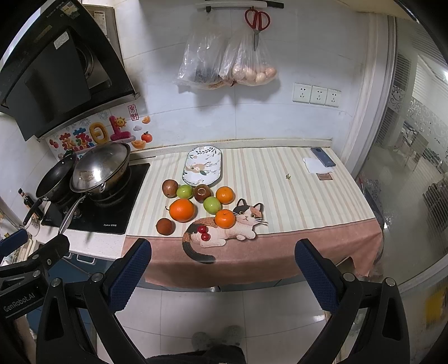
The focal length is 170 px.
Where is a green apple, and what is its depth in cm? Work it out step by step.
Location: (212, 205)
Opposite edges: (206, 198), (217, 211)
Apparent size = sqrt((217 - 206)^2 + (211 - 198)^2) = 17 px
Actual size: about 5.7 cm
Distance from the camera = focal length * actual size / apparent size = 170 * 5.7 / 17 = 57.0 cm
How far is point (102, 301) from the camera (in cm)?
5.0
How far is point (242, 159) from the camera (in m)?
0.787
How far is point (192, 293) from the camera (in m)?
1.070
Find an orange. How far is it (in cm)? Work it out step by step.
Location: (224, 217)
Opposite edges: (214, 218), (235, 218)
Apparent size = 235 - 214 = 21 px
Actual size: about 6.7 cm
Distance from the camera = focal length * actual size / apparent size = 170 * 6.7 / 21 = 54.2 cm
